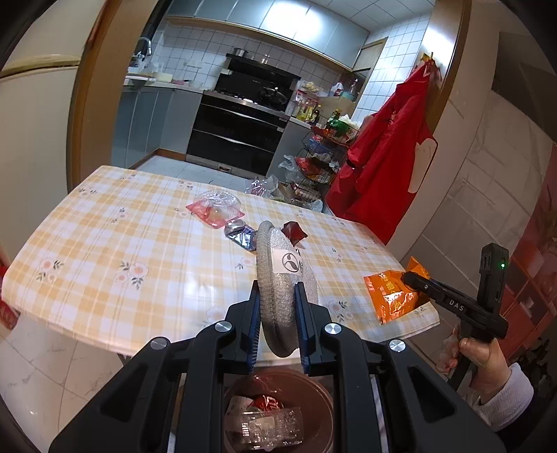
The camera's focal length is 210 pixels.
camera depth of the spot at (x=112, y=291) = 0.27 m
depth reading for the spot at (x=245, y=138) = 2.03 m
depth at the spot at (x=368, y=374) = 0.05 m
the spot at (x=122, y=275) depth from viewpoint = 0.31 m
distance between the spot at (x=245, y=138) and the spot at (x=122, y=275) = 2.00 m
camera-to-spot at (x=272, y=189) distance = 1.74 m
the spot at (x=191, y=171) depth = 1.92 m
